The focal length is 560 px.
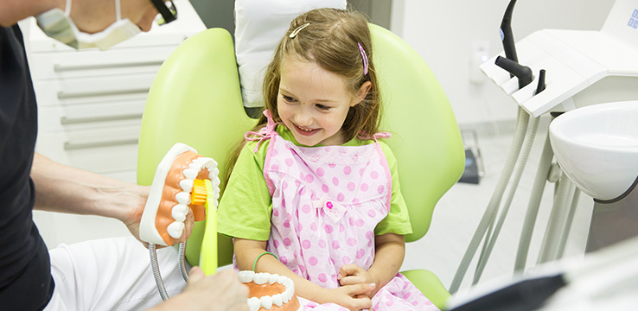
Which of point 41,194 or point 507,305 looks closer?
point 507,305

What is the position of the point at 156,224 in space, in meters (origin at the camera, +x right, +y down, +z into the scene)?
(-0.25, 0.11, 0.86)

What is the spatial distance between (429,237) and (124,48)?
1303 millimetres

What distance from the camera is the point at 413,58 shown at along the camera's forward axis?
4.31 feet

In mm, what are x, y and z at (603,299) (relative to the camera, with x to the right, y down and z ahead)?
(149, 75, 293)

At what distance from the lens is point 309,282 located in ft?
3.48

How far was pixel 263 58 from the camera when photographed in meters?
1.31

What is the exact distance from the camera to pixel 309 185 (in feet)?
3.78

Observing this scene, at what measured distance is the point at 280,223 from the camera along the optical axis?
1.13 m

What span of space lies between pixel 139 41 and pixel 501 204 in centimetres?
163

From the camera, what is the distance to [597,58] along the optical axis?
121 cm

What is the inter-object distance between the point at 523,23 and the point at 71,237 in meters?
2.26

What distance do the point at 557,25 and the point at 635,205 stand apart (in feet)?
6.80

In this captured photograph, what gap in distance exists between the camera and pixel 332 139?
1.22 metres

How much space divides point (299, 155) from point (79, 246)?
1.50ft

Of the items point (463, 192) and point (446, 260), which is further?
point (463, 192)

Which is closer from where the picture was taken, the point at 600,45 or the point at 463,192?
the point at 600,45

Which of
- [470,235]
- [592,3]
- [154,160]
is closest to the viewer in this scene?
[154,160]

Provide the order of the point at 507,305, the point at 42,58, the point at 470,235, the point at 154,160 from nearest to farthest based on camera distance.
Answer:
the point at 507,305, the point at 154,160, the point at 42,58, the point at 470,235

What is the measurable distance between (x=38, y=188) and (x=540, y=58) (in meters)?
1.13

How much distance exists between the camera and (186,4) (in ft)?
6.83

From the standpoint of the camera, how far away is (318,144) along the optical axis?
120cm

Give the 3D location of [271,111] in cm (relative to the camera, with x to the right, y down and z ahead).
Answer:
(-10, -9, 121)
